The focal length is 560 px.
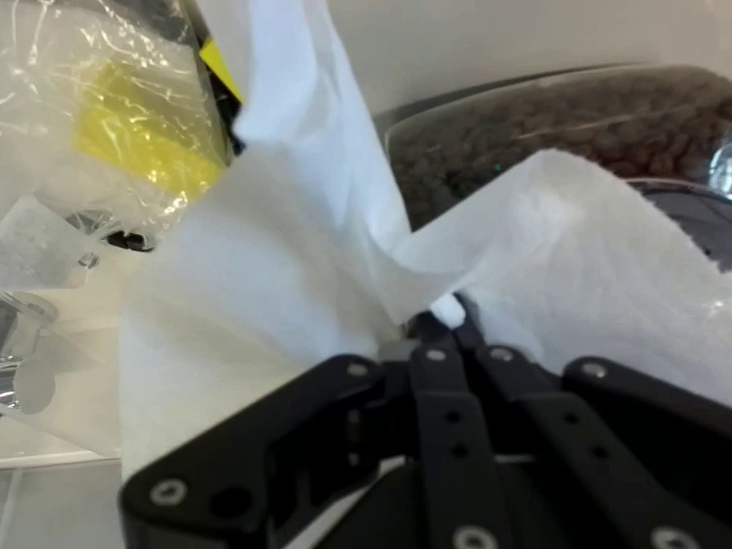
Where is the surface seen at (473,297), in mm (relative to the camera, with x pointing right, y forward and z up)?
(29, 154, -6)

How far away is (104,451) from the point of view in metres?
0.396

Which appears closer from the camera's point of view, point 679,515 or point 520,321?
point 679,515

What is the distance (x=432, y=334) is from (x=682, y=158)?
11.5 centimetres

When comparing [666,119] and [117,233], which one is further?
[117,233]

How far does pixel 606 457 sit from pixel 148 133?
0.662 ft

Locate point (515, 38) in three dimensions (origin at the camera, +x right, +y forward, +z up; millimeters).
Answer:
(64, 245, 101)

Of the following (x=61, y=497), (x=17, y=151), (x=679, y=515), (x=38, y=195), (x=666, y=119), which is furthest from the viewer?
(x=61, y=497)

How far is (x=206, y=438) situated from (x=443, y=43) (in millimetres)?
206

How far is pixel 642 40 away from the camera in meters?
0.250

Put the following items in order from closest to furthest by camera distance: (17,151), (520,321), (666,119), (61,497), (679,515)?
1. (679,515)
2. (520,321)
3. (666,119)
4. (17,151)
5. (61,497)

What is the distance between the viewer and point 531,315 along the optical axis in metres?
0.152

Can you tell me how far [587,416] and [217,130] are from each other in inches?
7.34

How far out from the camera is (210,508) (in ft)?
0.274

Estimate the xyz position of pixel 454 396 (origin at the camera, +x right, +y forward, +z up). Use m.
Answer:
(0.016, 0.105, -0.023)

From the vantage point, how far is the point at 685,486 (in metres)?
0.106

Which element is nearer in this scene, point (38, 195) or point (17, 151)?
point (17, 151)

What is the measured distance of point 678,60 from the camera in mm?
260

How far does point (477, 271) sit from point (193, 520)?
0.321ft

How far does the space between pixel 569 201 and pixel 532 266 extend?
0.065 ft

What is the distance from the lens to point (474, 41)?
24.5 centimetres

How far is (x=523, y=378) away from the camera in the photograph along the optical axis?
119mm

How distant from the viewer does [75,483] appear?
408 millimetres
